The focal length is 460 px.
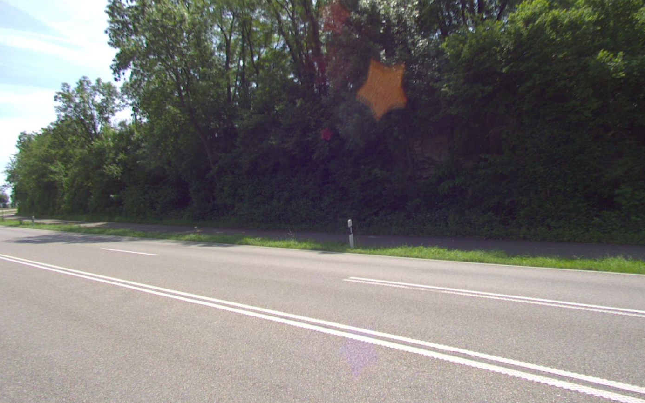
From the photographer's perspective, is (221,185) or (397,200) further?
(221,185)

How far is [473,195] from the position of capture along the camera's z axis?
2229 centimetres

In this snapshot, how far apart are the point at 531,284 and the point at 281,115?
68.8 ft

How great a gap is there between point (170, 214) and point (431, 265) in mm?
31099

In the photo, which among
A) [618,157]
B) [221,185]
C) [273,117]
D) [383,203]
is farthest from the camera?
[221,185]

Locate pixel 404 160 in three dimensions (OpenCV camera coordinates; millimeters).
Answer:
(4449, -2135, 25097)

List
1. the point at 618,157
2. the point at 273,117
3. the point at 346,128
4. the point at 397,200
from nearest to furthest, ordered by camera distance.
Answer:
the point at 618,157
the point at 346,128
the point at 397,200
the point at 273,117

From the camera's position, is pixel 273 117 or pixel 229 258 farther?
pixel 273 117

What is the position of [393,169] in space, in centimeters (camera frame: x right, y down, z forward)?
(384, -168, 2530)

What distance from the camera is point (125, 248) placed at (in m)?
18.3

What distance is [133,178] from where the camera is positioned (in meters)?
43.8

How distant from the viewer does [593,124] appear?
665 inches

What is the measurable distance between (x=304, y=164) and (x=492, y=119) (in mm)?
11516

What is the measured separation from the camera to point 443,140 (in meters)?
23.9

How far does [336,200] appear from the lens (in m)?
25.5

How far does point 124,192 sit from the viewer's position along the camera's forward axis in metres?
47.4

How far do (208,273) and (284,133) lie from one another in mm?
17860

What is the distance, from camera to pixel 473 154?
913 inches

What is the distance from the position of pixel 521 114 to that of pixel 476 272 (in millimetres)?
11244

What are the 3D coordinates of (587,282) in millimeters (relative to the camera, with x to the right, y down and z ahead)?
(4840, 1433, 8573)

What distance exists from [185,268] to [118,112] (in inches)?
1967

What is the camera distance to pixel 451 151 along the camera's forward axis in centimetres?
2082
